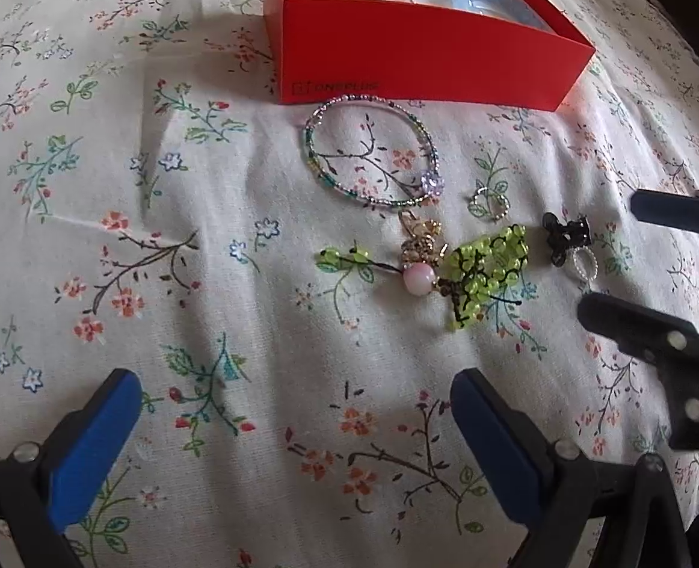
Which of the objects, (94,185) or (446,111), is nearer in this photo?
(94,185)

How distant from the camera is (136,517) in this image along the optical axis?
89 millimetres

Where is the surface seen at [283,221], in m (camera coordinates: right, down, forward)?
(-0.025, -0.024, 0.137)

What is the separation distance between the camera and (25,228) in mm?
110

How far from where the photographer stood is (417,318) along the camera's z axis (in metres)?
0.13

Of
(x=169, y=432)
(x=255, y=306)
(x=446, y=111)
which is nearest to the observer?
(x=169, y=432)

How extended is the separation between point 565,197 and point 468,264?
83 mm

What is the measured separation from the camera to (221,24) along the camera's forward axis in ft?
0.55

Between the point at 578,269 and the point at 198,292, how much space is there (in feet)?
0.56

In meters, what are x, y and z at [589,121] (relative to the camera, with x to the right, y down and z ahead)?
(0.165, -0.103, 0.192)

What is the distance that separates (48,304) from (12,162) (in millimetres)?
88

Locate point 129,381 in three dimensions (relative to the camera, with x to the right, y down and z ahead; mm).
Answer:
(-64, 30, 94)

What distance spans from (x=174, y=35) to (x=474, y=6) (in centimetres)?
17.6

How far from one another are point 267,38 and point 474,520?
0.25m

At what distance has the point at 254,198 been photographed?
13.7 cm

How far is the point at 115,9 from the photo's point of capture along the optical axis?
15.8 cm

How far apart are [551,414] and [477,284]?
2.48 inches

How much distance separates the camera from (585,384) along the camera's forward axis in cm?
13.5

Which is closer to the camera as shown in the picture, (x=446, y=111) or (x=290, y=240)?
(x=290, y=240)

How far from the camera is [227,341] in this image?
0.12m

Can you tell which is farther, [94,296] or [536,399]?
[536,399]

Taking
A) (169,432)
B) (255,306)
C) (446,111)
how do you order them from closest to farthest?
1. (169,432)
2. (255,306)
3. (446,111)

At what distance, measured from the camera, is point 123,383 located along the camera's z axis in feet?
0.29
